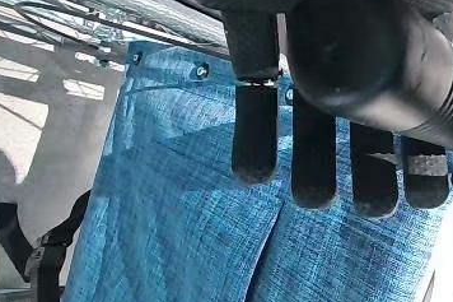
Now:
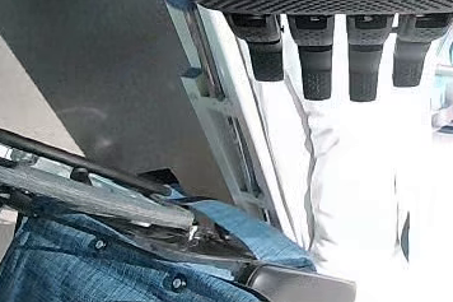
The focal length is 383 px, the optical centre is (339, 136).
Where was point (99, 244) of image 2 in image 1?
[200, 70]
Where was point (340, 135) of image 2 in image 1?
out of view
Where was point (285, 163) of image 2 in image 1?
hidden
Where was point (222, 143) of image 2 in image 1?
out of view
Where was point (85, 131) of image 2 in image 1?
hidden
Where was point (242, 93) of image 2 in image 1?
out of view
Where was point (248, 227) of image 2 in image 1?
hidden
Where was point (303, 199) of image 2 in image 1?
hidden
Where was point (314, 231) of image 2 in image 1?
hidden
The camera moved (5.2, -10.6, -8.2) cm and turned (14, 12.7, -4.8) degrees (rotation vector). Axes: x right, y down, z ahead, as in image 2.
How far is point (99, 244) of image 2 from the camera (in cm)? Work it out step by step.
In image 1: (200, 70)
Lens distortion: small
With the camera's turn undone = (200, 70) rotated by (-14, -12.7, 4.8) degrees = (100, 146)
Parallax in y = 146 - 244 = -98 px
Pixels from centre = 146 - 136 = 10 px
Depth = (focal length × move down - pixels from centre × move ahead) / parallax = (383 × (-10.6) - 10 × (-8.2)) / (-98) = (-4059.8 - (-82)) / (-98) = -3977.8 / (-98) = 40.6 cm
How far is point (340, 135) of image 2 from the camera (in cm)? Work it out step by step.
In image 1: out of view, so can't triangulate
Depth by eye ≈ 71.0 cm
